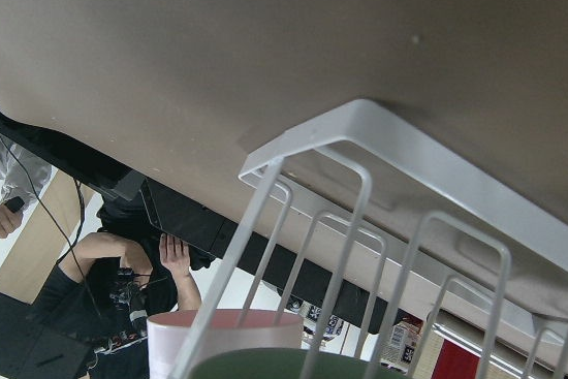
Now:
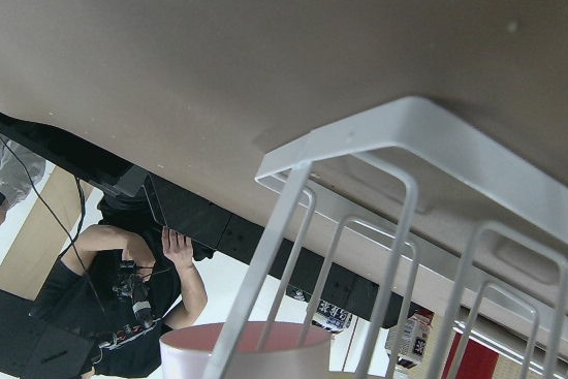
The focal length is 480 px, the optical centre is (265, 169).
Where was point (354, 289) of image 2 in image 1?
[343, 295]
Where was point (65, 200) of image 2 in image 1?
[65, 206]
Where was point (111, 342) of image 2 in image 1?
[106, 347]
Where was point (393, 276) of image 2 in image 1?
[350, 257]
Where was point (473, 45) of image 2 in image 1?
[396, 55]
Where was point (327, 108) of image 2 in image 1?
[296, 110]
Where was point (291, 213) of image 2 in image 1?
[263, 204]
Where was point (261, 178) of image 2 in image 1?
[243, 175]
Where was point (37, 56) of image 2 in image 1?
[43, 62]
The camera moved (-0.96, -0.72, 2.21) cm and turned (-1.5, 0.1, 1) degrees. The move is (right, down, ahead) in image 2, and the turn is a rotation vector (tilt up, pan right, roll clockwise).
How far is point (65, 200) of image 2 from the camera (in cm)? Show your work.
Same point in image 1: (65, 206)
Lens distortion: small
Without the rotation = (65, 206) rotated by (1.5, -0.1, -1) degrees = (65, 197)
Parallax in y = 197 − 200 = -3 px, too small to triangulate
Estimated depth ≈ 104.8 cm
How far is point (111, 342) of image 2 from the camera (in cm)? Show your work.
Same point in image 1: (106, 347)
Lens distortion: small
Without the rotation = (106, 347) rotated by (1.5, -0.1, -1) degrees = (110, 336)
Parallax in y = 336 − 342 = -6 px, too small to triangulate
Estimated depth ≈ 116.9 cm
